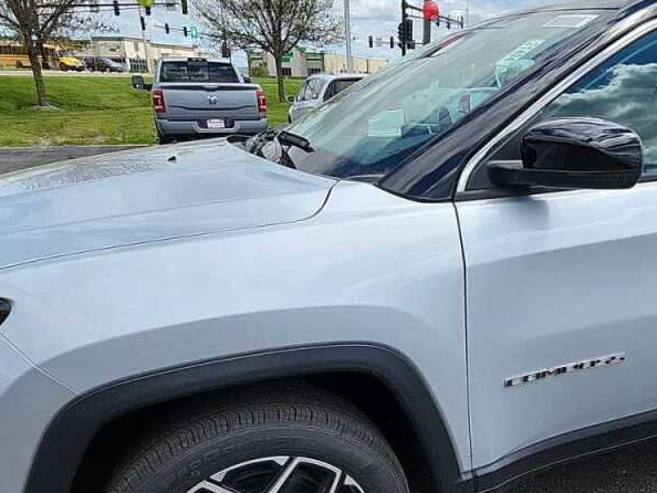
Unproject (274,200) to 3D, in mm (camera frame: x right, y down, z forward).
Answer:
(-126, -109, 1876)

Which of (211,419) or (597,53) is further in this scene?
(597,53)

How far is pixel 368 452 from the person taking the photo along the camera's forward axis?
1821mm

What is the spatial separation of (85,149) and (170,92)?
518 cm

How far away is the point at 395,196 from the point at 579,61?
67 centimetres

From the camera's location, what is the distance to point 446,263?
5.84 feet

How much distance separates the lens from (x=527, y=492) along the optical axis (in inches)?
102

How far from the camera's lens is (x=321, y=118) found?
279 centimetres

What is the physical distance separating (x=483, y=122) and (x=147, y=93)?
144 ft

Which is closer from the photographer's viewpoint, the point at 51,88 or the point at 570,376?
the point at 570,376

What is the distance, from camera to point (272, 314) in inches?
65.6

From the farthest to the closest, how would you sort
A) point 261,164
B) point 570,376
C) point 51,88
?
1. point 51,88
2. point 261,164
3. point 570,376

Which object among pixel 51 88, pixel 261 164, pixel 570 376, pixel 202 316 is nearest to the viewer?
pixel 202 316

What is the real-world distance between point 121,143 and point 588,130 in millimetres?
17409

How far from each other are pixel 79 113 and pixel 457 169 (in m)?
28.2

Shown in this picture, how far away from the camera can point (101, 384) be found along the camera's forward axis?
62.9 inches

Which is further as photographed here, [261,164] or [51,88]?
[51,88]

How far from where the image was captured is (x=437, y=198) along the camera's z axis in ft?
6.04

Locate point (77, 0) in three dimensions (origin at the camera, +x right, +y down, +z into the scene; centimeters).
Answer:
(-857, -848, 2800)

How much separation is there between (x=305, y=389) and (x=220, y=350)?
1.03 ft

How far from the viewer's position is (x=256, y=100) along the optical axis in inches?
501

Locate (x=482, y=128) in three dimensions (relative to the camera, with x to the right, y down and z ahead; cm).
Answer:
(42, -31, 192)

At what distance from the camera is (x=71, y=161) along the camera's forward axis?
3.04 m
